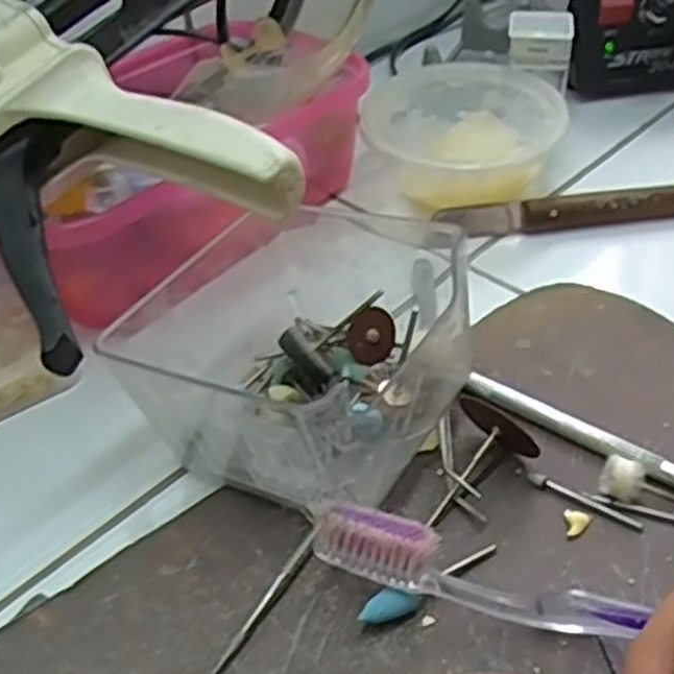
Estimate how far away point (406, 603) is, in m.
0.254
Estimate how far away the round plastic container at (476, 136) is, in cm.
43.0
